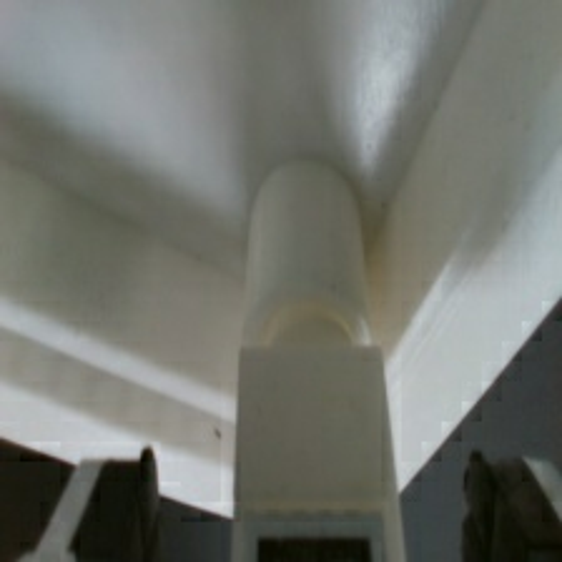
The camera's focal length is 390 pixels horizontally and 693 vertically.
**Tell me which of pixel [101, 412] and the white leg at [314, 327] sits nearer to the lens. Answer in a sentence.**
The white leg at [314, 327] is closer.

**Tell me which of pixel [435, 229] and pixel [164, 184] sits nearer to the lens. Answer in a sentence.**
Pixel [435, 229] is closer.

**Tell me which of pixel [322, 447] and pixel [477, 36] sits nearer to the lens. Answer in a sentence.**
Pixel [322, 447] is closer.

